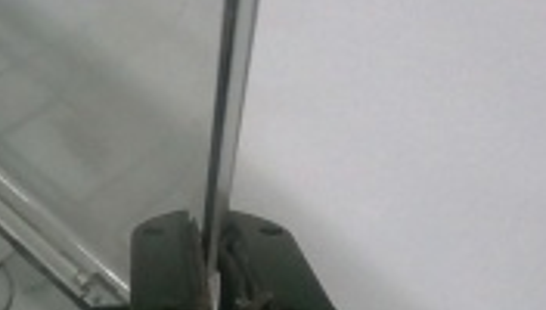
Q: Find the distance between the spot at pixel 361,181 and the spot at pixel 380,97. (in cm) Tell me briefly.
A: I'd say 3.9 centimetres.
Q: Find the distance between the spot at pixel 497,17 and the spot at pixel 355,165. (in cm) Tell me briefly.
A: I'd say 9.7 centimetres.
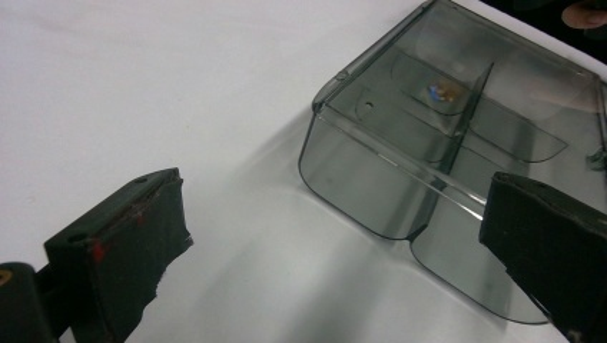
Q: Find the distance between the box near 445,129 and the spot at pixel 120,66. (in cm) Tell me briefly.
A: I'd say 20.5 centimetres.
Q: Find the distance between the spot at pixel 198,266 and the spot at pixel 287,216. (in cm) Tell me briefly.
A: I'd say 4.3 centimetres.
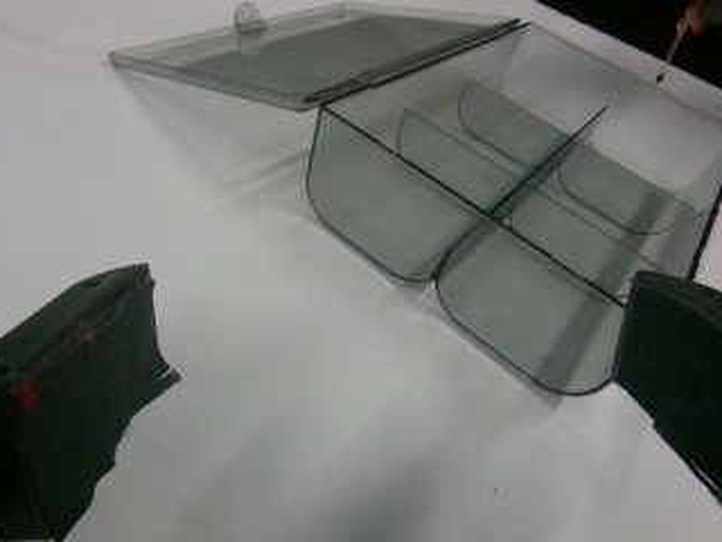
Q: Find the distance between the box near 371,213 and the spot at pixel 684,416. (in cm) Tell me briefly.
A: I'd say 11.1 centimetres.
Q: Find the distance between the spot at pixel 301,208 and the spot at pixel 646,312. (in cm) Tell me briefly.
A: I'd say 13.1 centimetres.
